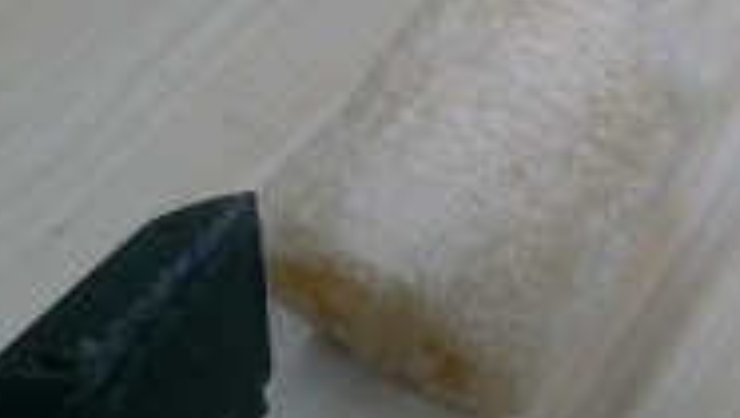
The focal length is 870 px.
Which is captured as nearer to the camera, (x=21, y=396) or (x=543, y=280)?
(x=21, y=396)

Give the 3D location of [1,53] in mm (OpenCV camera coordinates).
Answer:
(-99, -43, 258)

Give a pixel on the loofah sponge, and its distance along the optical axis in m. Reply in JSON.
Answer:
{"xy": [487, 177], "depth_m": 0.143}

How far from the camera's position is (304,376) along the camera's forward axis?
19.3cm

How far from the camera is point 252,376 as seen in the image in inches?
3.72

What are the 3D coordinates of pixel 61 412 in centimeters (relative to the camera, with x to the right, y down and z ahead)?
(-2.2, 1.5, 6.8)

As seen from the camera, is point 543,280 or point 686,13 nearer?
point 543,280

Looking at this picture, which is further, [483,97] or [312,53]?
[312,53]

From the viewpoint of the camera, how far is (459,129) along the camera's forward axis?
0.147m

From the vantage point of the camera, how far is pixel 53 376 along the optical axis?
6.7 cm

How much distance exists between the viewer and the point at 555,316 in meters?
0.146

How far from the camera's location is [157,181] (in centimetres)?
22.7

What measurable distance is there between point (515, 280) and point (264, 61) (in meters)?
0.125

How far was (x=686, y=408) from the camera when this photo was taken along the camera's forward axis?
173 mm

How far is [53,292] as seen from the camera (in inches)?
8.51

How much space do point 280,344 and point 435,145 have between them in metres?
0.073

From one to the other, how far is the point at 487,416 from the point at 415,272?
5.8cm

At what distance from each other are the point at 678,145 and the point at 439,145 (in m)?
0.049
